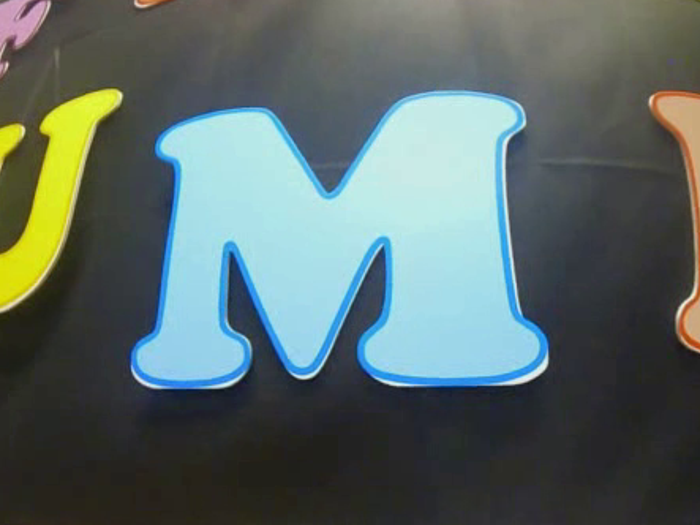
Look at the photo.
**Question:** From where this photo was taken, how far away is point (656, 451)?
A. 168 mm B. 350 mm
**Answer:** B

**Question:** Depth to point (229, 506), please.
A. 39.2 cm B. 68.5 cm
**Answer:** A

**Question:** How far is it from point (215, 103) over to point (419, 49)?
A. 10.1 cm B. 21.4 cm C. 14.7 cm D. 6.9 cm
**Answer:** B

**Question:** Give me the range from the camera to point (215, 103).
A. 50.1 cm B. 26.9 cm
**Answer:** A

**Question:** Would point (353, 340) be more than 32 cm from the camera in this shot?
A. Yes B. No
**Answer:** A

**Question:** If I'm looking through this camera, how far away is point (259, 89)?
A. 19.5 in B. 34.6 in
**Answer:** A

